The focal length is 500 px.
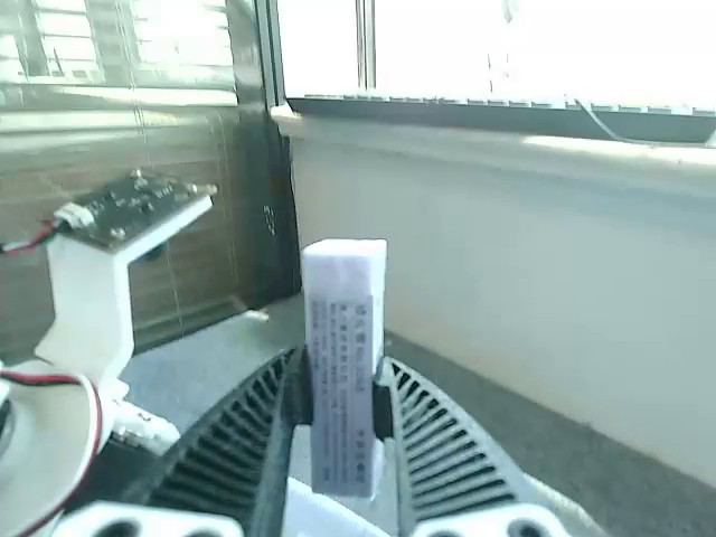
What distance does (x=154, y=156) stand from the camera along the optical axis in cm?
60.8

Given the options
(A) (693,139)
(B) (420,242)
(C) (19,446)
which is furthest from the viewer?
(B) (420,242)

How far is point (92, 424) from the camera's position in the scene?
13.2 cm

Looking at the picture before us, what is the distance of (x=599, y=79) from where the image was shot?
0.81m

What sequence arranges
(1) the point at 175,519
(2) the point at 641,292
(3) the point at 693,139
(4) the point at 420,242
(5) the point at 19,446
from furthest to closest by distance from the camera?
(4) the point at 420,242
(2) the point at 641,292
(3) the point at 693,139
(5) the point at 19,446
(1) the point at 175,519

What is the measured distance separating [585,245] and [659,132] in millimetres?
111

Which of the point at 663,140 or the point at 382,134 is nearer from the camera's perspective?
the point at 663,140

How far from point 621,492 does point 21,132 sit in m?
0.66

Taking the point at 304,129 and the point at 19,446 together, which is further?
the point at 304,129

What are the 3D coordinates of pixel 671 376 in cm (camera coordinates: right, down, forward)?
(24.3, 8.7, 41.0)

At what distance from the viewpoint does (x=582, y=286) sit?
44.2 cm

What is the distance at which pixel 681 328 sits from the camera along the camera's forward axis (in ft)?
1.29

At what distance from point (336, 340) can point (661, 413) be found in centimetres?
40.8

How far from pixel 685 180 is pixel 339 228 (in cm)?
41.3

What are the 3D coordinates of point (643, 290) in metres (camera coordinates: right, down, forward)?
(0.218, 0.017, 0.405)

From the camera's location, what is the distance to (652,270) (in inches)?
15.55

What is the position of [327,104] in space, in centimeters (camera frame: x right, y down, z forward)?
(-4.8, -17.8, 54.7)

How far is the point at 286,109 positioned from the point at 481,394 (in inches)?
16.52

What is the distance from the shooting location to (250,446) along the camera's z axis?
0.304ft

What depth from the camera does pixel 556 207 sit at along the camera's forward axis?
1.420ft

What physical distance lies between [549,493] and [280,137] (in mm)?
518

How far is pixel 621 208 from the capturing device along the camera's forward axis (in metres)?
0.40

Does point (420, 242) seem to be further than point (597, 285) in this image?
Yes
